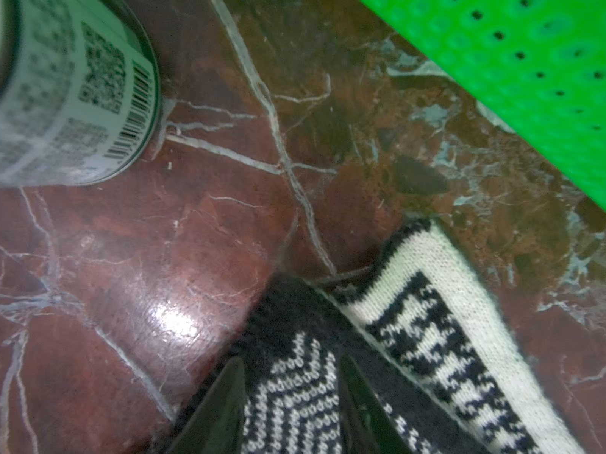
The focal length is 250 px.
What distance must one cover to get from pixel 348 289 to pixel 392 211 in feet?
0.129

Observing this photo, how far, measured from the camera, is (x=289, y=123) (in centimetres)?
10.6

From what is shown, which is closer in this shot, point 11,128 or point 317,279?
point 11,128

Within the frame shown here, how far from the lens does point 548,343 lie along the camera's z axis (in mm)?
139

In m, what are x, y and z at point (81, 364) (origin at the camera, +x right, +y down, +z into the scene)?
(-0.104, 0.061, 0.115)

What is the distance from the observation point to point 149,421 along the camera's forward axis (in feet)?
0.405

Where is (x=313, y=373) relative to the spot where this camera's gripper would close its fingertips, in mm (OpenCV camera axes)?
(9, 15, 25)

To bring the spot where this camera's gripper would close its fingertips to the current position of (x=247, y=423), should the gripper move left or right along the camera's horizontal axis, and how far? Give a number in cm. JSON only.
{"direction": "left", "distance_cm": 2.2}

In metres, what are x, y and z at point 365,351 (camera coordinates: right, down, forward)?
(0.029, 0.054, 0.120)

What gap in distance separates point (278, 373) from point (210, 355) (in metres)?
0.034

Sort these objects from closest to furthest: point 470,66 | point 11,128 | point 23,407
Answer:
1. point 11,128
2. point 470,66
3. point 23,407

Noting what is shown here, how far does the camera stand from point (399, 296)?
0.118 metres

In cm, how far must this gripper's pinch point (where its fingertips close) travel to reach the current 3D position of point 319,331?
2.5

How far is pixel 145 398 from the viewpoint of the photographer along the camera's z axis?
121 mm

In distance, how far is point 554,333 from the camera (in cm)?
13.9

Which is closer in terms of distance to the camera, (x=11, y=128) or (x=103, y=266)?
(x=11, y=128)

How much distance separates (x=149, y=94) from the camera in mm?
90

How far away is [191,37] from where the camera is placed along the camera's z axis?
0.097 m

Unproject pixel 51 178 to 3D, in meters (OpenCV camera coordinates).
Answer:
(-0.078, -0.014, 0.075)

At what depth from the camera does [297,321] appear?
0.382 ft

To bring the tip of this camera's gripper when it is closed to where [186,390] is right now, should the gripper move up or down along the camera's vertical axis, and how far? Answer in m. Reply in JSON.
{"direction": "down", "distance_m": 0.025}

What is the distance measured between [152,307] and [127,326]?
15mm

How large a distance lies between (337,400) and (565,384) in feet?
0.419

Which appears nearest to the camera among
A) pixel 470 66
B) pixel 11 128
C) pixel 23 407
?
pixel 11 128

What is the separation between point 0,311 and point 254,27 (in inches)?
6.25

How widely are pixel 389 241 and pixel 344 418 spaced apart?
6.8 centimetres
